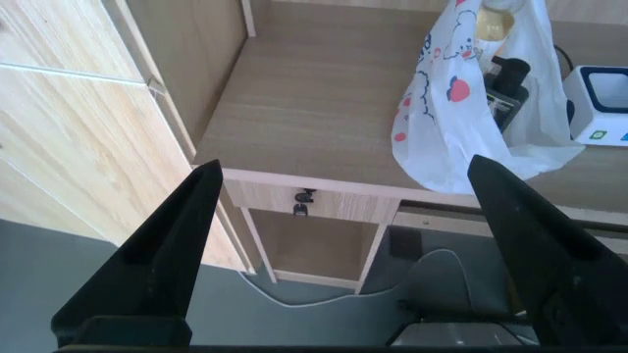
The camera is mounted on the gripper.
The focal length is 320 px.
As far as I can tell, the spot at pixel (x=306, y=120) is 21 inches from the camera.
Comparing the bag at (x=461, y=127) with the drawer lock at (x=303, y=200), the object at greater depth is the drawer lock.
The distance from the camera to the spot at pixel (x=87, y=251) comes out to 49 inches.
Looking through the camera, the spot at pixel (x=489, y=258) is about 45 inches away.
The distance from the camera to the spot at pixel (x=100, y=307) is 3 inches.
The spot at pixel (x=466, y=215) lies at roughly 22 inches from the camera.
Seen from the camera, the spot at pixel (x=90, y=36) lies at a depth of 15 inches.
